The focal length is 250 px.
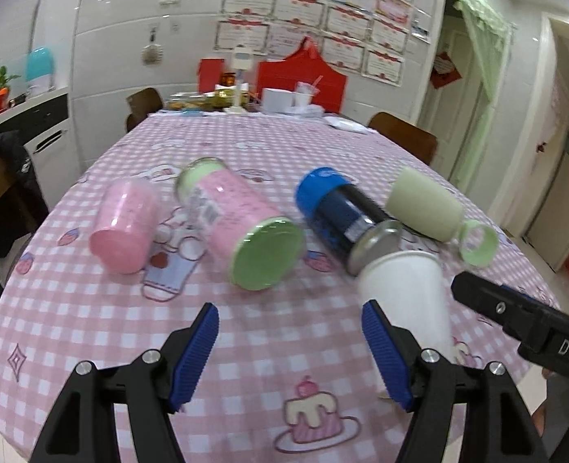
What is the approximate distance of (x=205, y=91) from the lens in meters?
0.976

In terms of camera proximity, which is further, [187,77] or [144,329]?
[187,77]

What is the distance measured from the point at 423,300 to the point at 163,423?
0.502ft

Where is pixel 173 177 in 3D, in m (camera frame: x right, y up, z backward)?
(-0.165, 0.080, -0.343)

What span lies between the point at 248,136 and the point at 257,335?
1.604 feet

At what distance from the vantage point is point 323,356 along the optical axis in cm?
16.3

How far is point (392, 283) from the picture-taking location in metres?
0.153

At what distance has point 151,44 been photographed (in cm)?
87.1

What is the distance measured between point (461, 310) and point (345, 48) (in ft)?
4.628

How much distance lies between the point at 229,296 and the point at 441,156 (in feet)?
8.151

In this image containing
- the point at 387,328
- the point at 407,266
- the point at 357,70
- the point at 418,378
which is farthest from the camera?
the point at 357,70

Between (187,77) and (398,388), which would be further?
(187,77)

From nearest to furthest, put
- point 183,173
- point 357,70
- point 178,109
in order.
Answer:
1. point 183,173
2. point 178,109
3. point 357,70

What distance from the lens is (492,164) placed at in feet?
5.193

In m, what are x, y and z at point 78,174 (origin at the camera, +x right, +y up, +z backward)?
(-1.263, 0.362, -1.135)

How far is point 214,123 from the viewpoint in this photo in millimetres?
632

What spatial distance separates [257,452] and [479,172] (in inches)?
99.35

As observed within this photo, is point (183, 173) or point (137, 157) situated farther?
point (137, 157)

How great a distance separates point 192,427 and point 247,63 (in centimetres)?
86.8

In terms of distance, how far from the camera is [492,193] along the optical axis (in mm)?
1632

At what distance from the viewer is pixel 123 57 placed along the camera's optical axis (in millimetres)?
862

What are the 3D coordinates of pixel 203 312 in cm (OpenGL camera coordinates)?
(-3.6, -3.5, -10.2)

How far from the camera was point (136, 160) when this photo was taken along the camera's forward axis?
1.258 ft
